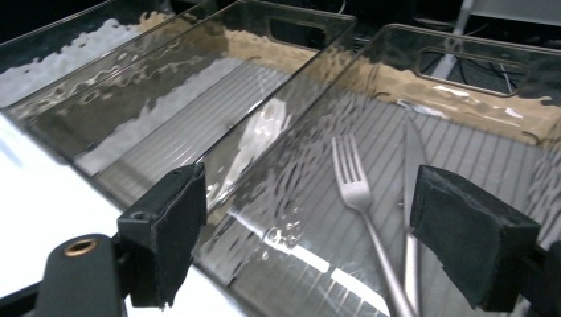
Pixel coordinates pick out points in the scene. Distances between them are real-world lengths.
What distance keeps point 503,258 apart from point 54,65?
1.613 feet

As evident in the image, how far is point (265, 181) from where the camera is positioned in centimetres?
18.5

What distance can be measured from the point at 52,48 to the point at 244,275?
1.278 feet

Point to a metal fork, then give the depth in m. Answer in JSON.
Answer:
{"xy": [360, 211], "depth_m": 0.220}

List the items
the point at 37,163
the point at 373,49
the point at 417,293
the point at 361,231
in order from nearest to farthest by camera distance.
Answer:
1. the point at 417,293
2. the point at 361,231
3. the point at 373,49
4. the point at 37,163

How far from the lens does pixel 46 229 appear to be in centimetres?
24.7

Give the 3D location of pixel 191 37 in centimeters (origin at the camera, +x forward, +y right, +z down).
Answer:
(30.9, -9.6, -13.0)

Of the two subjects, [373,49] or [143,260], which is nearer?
[143,260]

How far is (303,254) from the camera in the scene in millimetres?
204

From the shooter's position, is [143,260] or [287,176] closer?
[143,260]

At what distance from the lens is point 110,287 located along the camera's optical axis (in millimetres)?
50

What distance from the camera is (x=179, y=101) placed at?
0.327 metres

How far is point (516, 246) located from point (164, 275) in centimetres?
7.9

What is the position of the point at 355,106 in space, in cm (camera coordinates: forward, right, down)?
(27.1, 7.1, -4.9)

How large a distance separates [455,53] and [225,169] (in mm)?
217

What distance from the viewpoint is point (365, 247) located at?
20.2 cm

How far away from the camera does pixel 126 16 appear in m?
0.428

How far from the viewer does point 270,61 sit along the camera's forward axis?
0.373 metres
